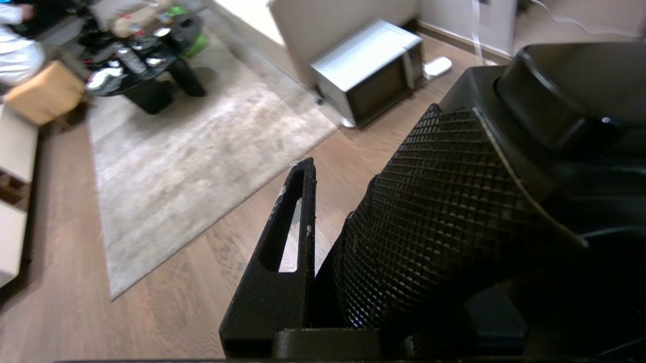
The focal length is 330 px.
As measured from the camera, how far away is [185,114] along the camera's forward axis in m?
2.59

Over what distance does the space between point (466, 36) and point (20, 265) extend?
3.28 metres

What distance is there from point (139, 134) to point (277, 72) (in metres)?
1.29

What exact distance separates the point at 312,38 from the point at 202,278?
1.37 meters

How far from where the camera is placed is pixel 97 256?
203.7 cm

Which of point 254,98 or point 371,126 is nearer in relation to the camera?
point 371,126

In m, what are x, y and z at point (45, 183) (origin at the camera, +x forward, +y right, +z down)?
(2.807, -2.433, -0.011)

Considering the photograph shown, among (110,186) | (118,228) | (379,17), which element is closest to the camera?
(379,17)

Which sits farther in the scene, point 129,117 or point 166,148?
point 129,117

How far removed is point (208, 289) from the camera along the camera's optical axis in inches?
62.76

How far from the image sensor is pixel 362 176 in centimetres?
160.3

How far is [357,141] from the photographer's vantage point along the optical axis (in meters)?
1.75

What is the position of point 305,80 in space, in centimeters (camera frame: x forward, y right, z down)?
(186.4, -10.8, -60.0)

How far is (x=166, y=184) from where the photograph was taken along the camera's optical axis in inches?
85.85

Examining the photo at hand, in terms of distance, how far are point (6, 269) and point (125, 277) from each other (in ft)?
2.70

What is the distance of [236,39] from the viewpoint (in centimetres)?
298.1

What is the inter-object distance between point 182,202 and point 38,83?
81.08 inches

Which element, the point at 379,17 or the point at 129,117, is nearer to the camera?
the point at 379,17

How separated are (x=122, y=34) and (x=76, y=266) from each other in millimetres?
2125

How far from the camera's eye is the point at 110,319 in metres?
1.72

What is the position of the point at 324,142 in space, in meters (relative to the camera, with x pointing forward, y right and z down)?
(1.844, -0.001, -0.239)

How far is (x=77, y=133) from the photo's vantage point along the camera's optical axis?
122.26 inches

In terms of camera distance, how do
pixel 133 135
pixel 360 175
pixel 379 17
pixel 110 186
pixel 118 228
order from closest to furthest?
pixel 360 175 → pixel 379 17 → pixel 118 228 → pixel 110 186 → pixel 133 135
